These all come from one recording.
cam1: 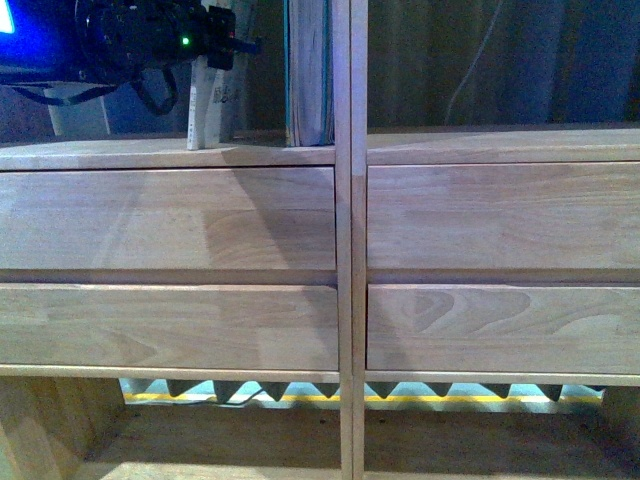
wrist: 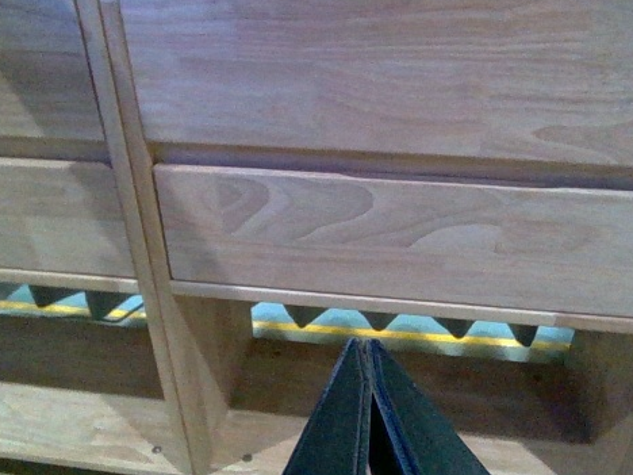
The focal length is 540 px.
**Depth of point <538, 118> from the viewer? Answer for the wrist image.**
about 413 mm

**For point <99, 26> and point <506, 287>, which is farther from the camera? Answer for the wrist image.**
point <506, 287>

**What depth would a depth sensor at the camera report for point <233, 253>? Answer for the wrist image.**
about 535 mm

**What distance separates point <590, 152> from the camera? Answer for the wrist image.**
about 424 mm

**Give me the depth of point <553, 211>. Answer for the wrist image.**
about 461 mm

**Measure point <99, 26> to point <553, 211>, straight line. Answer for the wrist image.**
about 405 mm

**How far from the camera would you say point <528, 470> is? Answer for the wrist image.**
about 745 mm

